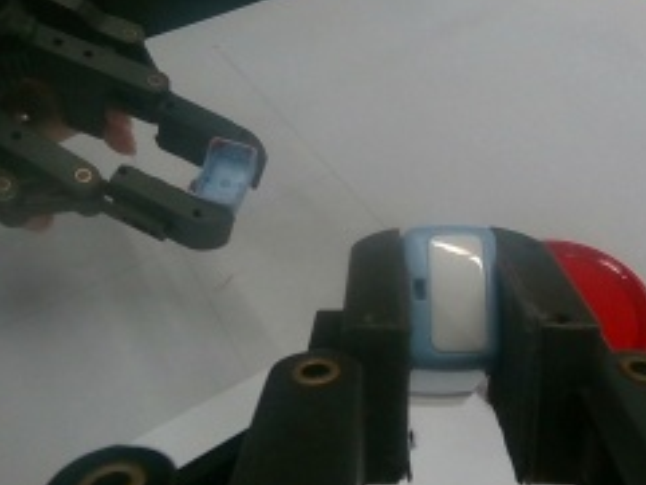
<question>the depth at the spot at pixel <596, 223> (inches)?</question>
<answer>About 10.5 in</answer>
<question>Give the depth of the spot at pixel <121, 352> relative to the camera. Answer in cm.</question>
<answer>About 26.8 cm</answer>
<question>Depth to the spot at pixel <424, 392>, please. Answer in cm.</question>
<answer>About 9.8 cm</answer>
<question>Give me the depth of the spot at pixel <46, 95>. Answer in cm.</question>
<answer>About 23.3 cm</answer>
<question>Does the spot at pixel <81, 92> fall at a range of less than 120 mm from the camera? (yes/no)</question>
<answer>No</answer>
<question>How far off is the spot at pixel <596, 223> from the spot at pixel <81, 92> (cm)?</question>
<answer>About 22.8 cm</answer>
